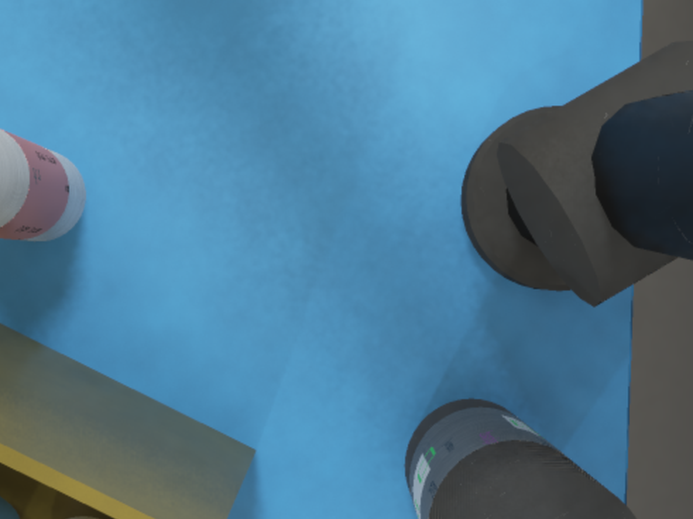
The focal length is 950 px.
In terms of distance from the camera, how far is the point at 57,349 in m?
0.627

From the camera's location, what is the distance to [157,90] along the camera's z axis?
0.629 meters

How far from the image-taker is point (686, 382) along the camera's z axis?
96.1cm

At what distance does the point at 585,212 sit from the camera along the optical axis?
1.325 ft

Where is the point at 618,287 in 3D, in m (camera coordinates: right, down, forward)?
(0.123, 0.012, 0.426)

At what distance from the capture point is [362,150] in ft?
2.070

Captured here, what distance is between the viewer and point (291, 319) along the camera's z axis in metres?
0.629

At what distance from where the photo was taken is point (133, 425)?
0.539 metres

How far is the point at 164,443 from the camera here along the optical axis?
533 millimetres

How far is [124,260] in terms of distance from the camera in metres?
0.628

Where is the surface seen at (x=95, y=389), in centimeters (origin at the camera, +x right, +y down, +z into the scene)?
(-14.9, 7.7, 57.6)
